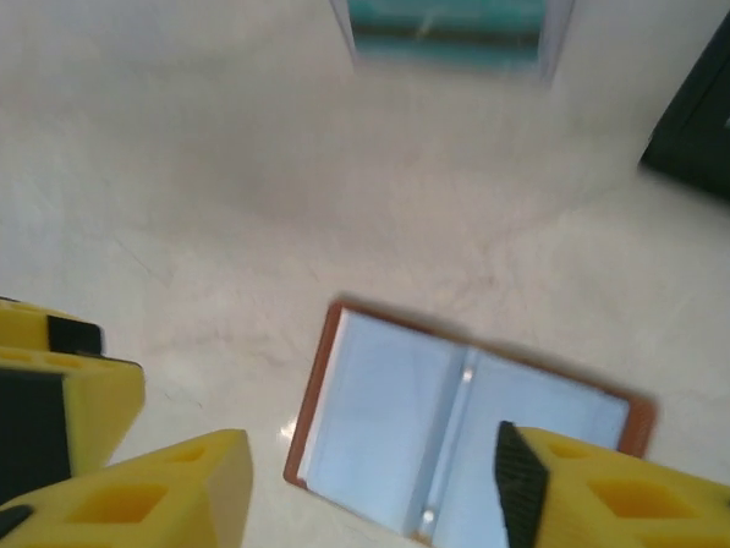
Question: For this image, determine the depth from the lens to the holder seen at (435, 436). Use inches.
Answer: Roughly 9.0 inches.

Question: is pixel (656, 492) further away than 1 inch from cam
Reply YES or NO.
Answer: YES

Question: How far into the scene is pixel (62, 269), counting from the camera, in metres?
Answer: 0.361 metres.

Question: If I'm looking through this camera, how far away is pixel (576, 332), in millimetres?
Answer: 213 millimetres from the camera.

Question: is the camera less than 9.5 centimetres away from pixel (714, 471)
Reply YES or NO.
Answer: NO

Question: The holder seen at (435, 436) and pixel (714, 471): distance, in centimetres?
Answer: approx 11.3 centimetres

